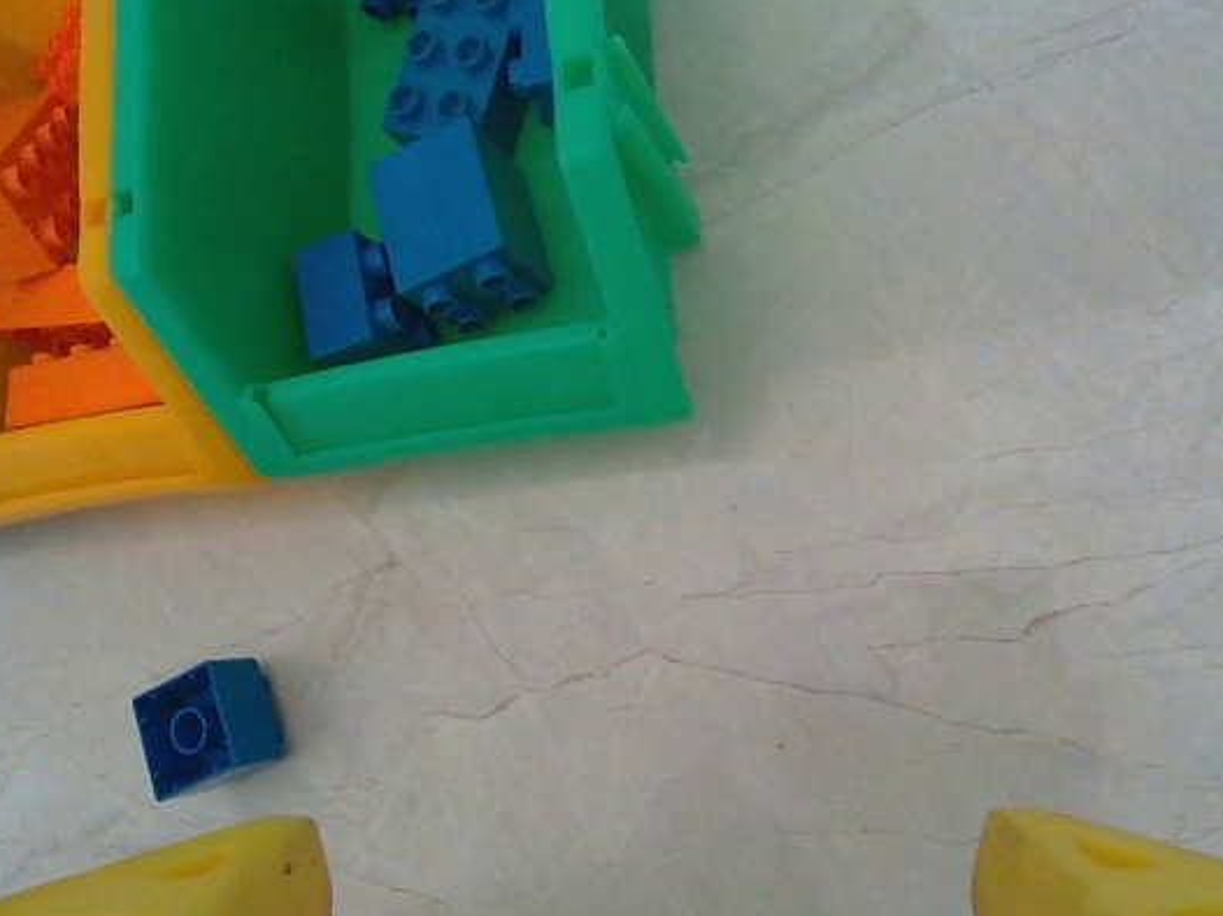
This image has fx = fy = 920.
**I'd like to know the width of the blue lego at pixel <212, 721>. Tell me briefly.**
I'd say 37 millimetres.

